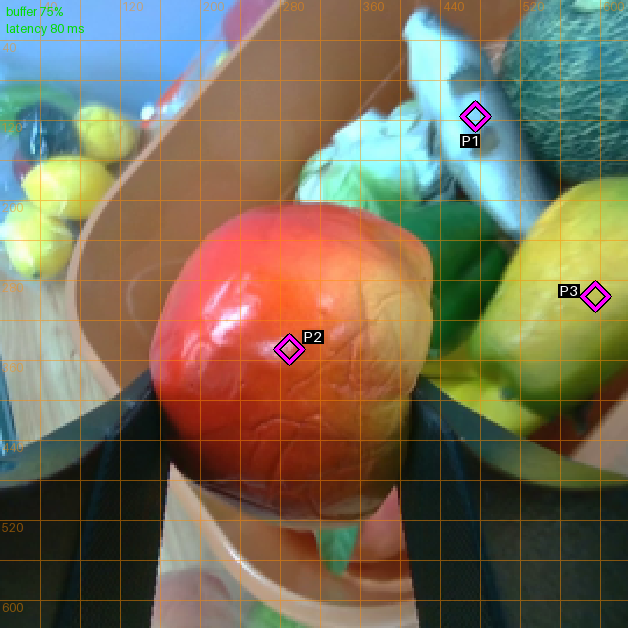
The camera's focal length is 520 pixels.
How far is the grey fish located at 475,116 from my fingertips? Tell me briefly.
Something like 7 in.
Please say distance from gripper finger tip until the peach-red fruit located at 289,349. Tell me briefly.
Roughly 2 in.
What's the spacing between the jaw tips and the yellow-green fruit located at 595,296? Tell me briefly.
5 in.
